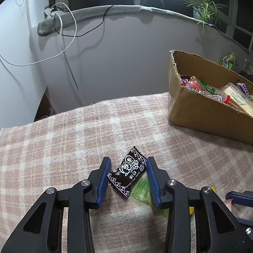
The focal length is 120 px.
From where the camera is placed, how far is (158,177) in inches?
3.31

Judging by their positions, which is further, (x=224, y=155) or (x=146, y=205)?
(x=224, y=155)

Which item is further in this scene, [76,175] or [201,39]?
[201,39]

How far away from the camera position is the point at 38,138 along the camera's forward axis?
0.454 ft

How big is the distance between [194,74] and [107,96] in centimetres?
47.7

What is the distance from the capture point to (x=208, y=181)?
10.3 centimetres

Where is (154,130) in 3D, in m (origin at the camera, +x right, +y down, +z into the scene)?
(0.036, 0.005, 0.148)

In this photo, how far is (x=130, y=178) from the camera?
0.106 m

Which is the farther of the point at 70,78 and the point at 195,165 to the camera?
the point at 70,78

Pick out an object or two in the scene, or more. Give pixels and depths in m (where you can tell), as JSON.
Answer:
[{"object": "grey-green cover", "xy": [84, 14]}, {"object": "black candy", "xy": [129, 173], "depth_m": 0.108}, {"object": "spider plant", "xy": [206, 10]}, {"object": "tabletop", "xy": [53, 145], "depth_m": 0.132}, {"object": "thinner black cable", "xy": [102, 23]}, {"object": "plain pale grey wall", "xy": [123, 58], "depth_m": 0.482}]

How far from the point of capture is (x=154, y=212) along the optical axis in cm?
9.0

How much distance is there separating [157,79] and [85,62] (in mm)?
384

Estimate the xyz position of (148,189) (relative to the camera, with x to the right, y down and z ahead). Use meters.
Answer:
(0.021, 0.061, 0.102)

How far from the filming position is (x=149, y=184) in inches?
3.87

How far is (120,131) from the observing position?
147 millimetres

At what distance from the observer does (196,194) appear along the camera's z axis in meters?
0.065

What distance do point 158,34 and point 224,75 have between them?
1.253 feet

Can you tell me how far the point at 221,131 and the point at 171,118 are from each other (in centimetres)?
7.9
